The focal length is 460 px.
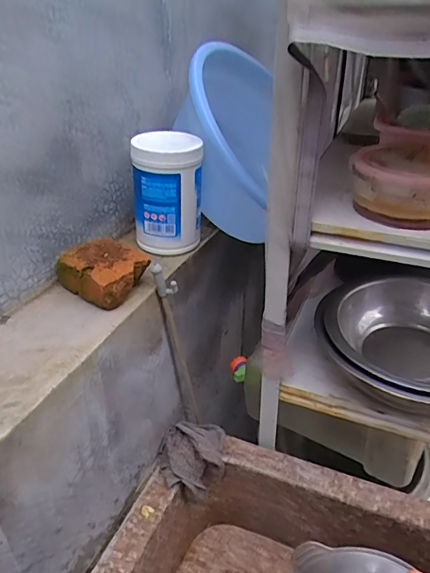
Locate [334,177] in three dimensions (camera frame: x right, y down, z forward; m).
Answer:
(0.203, -0.185, 0.778)

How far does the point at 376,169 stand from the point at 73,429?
0.450 meters

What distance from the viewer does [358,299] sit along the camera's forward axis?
75.9 cm

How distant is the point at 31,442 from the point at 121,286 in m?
0.203

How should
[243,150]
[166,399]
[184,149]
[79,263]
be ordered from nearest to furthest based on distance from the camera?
[79,263] < [184,149] < [166,399] < [243,150]

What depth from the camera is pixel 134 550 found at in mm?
618

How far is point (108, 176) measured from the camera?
681 mm

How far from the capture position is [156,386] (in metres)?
0.681

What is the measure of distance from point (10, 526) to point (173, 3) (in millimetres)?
762

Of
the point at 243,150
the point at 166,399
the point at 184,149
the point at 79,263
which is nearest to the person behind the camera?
the point at 79,263

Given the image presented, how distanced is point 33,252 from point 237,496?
0.504 meters

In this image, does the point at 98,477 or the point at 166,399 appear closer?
the point at 98,477

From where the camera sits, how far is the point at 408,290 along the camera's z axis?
78.3 centimetres

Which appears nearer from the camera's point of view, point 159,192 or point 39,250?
point 39,250

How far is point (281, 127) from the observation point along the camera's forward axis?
49.5 cm

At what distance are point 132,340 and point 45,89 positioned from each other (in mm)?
320

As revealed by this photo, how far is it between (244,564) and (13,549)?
437 millimetres

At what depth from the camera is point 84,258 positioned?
0.585m

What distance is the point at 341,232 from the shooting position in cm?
54.7

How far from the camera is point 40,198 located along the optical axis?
1.866 ft

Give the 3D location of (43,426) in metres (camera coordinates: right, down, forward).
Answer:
(-0.171, 0.139, 0.458)

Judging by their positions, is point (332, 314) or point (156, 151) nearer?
point (156, 151)

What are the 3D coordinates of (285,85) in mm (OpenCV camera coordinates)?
(72, -204, 468)
